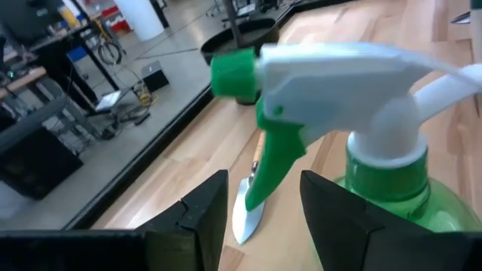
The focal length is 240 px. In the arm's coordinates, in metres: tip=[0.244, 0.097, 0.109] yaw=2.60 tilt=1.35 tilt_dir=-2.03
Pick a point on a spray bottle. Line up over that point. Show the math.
Spray bottle: at (335, 86)
Going straight down, the gripper lands at: (265, 180)
Gap right in the image ≈ 0.033 m
Gap up in the image ≈ -0.006 m (measured parallel to the ground, though from here the point appears above the landing spot)
Image right, in the arm's axes = (cos(yaw), sin(yaw)) = (cos(2.60), sin(2.60)) = (-0.857, 0.516)
Image up, in the arm's axes = (-sin(yaw), cos(yaw)) = (-0.516, -0.857)
Move = gap right · image right + gap up · image up = 0.033 · (-0.857, 0.516) + (-0.006) · (-0.516, -0.857) = (-0.025, 0.022) m
New position = tip + move = (0.244, 0.097) + (-0.025, 0.022) = (0.219, 0.119) m
Distance to move = √((-0.025)² + 0.022²) = 0.033 m
Lined up already (within 0.02 m)? 0.033 ≥ 0.02, so no
